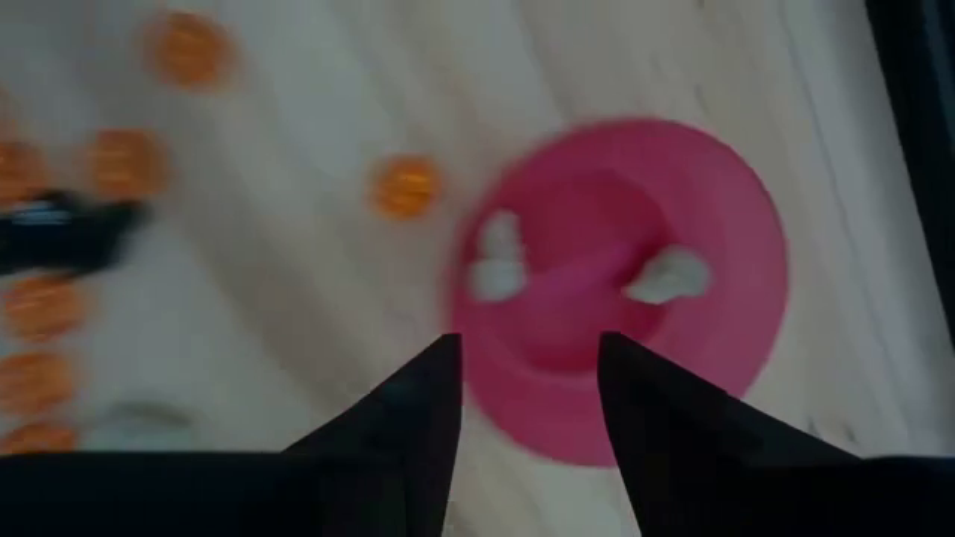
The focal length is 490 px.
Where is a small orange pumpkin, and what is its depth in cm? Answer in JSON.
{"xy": [190, 49], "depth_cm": 16.1}
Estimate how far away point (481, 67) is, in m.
0.177
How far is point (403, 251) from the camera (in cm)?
18.7
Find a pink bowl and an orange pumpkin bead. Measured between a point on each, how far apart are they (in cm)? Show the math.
Pink bowl: at (634, 185), depth ≈ 18.8 cm
Orange pumpkin bead: at (35, 372), depth ≈ 17.3 cm
Gap in the image plane ≈ 23.1 cm
Depth gap = 18.8 - 17.3 = 1.5 cm
Straight-line distance = sqrt(gap in the image plane^2 + depth gap^2) = sqrt(23.1^2 + 1.5^2) = 23.1 cm
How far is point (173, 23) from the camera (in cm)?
15.9
